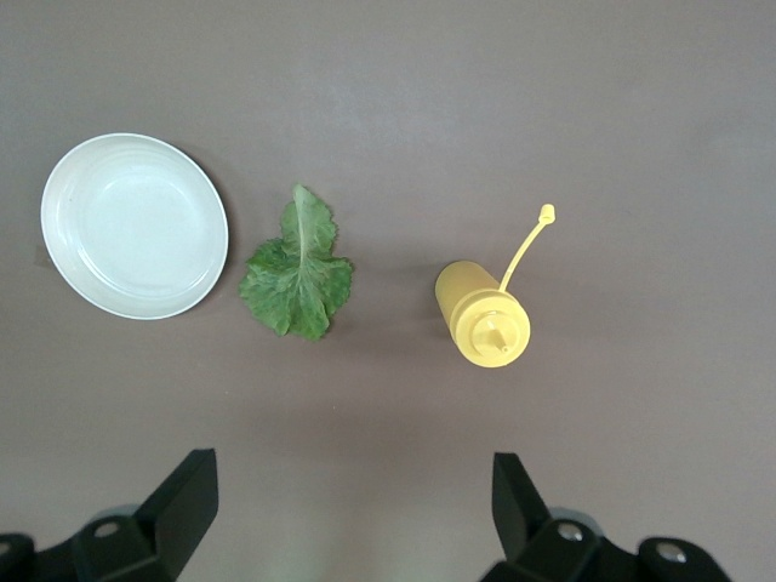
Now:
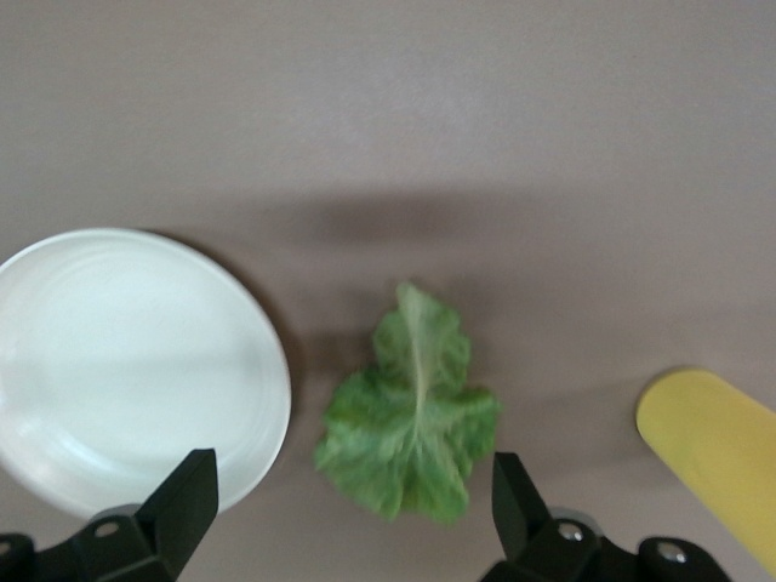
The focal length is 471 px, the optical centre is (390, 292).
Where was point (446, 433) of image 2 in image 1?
[320, 284]
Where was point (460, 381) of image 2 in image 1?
[327, 249]
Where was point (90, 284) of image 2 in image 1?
[120, 168]
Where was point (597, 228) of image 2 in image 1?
[413, 169]
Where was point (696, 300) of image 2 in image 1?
[471, 219]
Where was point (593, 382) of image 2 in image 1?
[410, 263]
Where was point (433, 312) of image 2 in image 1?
[311, 201]
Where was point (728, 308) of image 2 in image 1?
[489, 226]
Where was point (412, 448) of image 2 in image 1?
[297, 287]
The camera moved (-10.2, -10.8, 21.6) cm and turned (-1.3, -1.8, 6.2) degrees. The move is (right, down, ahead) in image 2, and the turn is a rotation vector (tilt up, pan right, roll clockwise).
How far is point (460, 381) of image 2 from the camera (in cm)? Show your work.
Same point in image 1: (327, 249)
Lens distortion: small
With the camera's turn undone = (327, 249) rotated by (1.3, 1.8, -6.2) degrees = (337, 245)
Disparity in y = 245 - 381 = -136 px
Pixels from centre = 245 - 292 = -47 px
Depth = (focal length * move down - pixels from centre * move ahead) / disparity = (471 * (-10.8) - (-47) * 21.6) / (-136) = (-5086.8 - (-1015.2)) / (-136) = -4071.6 / (-136) = 29.9 cm
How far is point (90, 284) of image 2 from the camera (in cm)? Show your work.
Same point in image 1: (120, 168)
Lens distortion: small
With the camera's turn undone = (120, 168) rotated by (1.3, 1.8, -6.2) degrees = (126, 188)
Disparity in y = 188 - 284 = -96 px
Pixels from centre = 188 - 292 = -104 px
Depth = (focal length * move down - pixels from centre * move ahead) / disparity = (471 * (-10.8) - (-104) * 21.6) / (-96) = (-5086.8 - (-2246.4)) / (-96) = -2840.4 / (-96) = 29.6 cm
